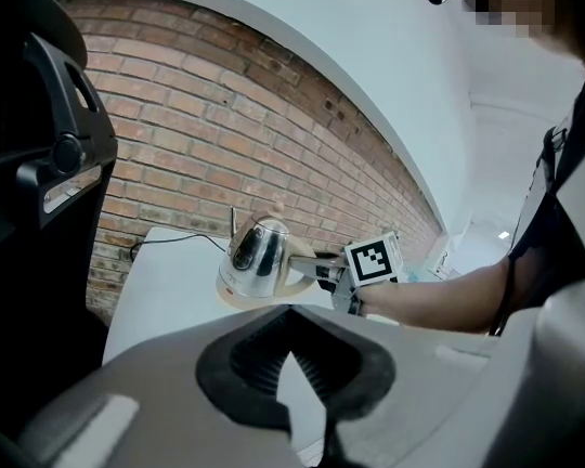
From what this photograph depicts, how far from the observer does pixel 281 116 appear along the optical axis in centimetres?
48.3

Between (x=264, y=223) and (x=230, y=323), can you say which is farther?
(x=264, y=223)

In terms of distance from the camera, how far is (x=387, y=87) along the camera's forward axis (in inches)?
17.86

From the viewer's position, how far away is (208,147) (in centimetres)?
43.0

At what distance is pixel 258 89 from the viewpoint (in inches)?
15.94

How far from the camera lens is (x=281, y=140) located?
0.525 m

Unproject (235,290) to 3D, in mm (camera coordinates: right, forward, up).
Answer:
(-122, 335, -124)

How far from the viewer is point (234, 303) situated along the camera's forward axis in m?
0.343

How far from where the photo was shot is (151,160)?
0.363 meters

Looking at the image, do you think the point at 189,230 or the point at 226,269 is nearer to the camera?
the point at 226,269

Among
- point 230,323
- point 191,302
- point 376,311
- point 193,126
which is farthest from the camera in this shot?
point 193,126

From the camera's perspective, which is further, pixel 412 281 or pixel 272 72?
pixel 412 281

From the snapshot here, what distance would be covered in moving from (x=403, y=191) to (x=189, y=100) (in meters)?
1.373

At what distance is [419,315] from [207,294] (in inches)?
16.40

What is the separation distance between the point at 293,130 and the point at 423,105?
30.98 inches

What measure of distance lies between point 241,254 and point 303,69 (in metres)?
0.652

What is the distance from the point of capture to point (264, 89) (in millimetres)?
413

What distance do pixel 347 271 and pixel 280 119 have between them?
1.731 ft

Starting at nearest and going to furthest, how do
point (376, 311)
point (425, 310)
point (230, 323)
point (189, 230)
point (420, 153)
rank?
point (230, 323) → point (425, 310) → point (376, 311) → point (189, 230) → point (420, 153)

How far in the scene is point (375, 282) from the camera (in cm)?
25.3

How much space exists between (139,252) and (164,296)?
0.157 meters

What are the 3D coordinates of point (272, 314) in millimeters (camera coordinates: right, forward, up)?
(-12, 98, -51)

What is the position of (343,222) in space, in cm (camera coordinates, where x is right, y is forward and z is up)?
(28.7, 88.8, 6.2)
